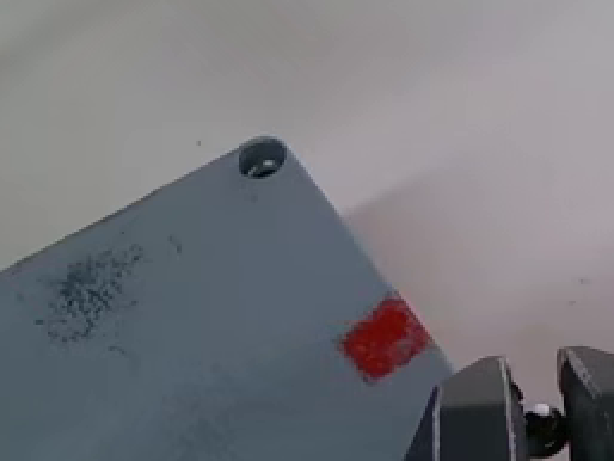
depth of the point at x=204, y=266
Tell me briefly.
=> Around 14.0 cm.
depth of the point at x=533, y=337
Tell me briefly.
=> Around 18.4 cm.
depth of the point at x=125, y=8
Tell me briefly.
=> Around 26.8 cm.
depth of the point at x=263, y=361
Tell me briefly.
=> Around 12.8 cm.
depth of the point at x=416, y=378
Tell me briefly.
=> Around 12.2 cm.
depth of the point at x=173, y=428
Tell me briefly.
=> Around 12.4 cm.
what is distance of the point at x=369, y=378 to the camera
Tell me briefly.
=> Depth: 12.3 cm.
